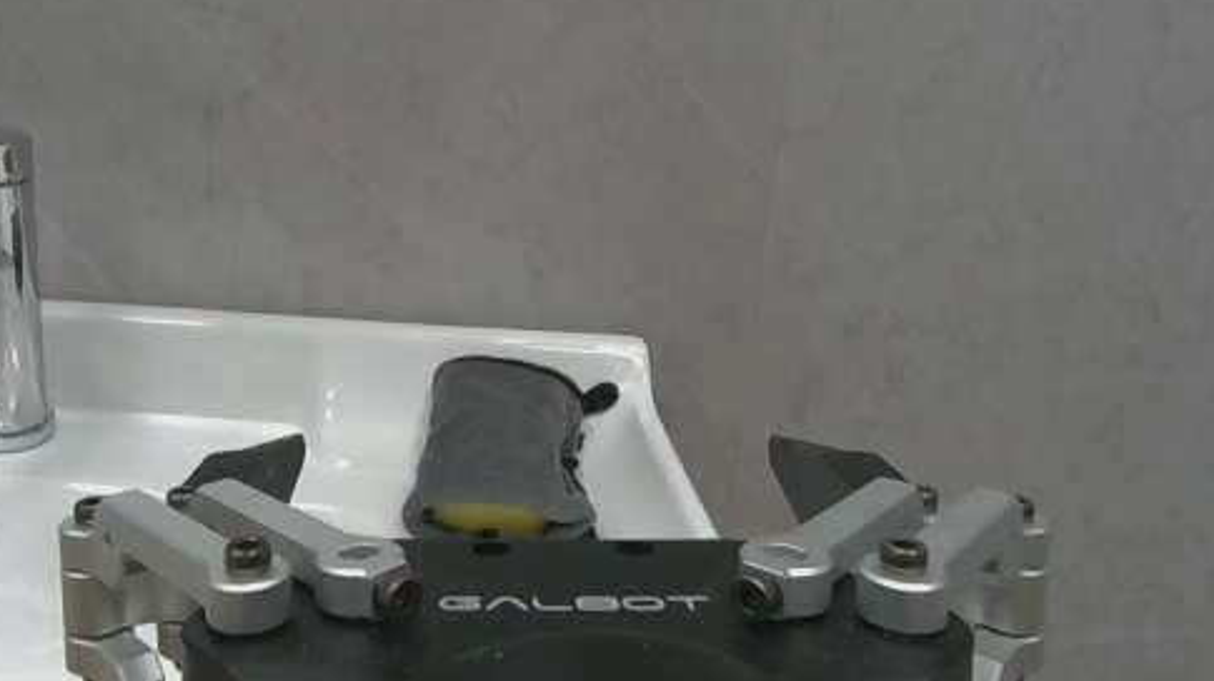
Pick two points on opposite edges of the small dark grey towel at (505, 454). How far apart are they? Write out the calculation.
Physical size ~ 8.8 cm
Edges: (426, 440), (577, 467)
Size in the image = sqrt((577 - 426)**2 + (467 - 440)**2) = 153 px
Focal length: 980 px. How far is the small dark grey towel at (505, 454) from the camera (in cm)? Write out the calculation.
Distance = focal length * physical size / size in the image = 980 * 8.8 / 153 = 56.4 cm
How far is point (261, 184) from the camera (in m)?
0.652
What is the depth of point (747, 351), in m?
0.704
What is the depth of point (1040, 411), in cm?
72.4
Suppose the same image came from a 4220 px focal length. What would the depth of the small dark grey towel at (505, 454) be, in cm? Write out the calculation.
Distance = focal length * physical size / size in the image = 4220 * 8.8 / 153 = 242.7 cm
